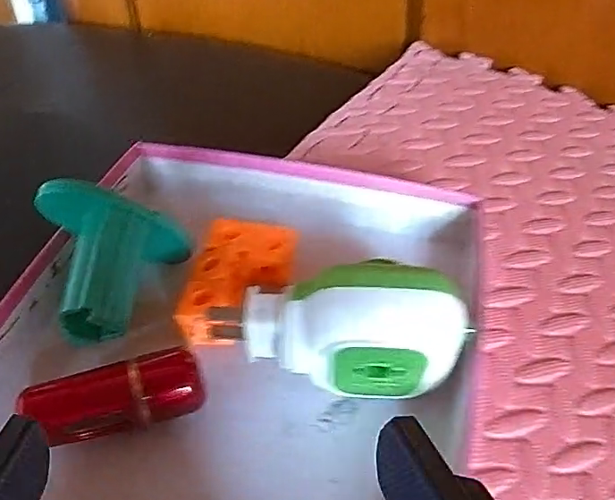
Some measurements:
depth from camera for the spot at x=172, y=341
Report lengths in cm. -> roughly 23.0 centimeters
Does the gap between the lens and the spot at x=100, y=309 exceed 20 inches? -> no
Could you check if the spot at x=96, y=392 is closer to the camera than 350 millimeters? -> yes
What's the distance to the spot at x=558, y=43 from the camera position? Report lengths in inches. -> roughly 16.1 inches
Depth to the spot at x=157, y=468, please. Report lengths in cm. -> roughly 18.8 centimeters
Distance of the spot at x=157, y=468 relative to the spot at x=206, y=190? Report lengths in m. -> roughly 0.157 meters
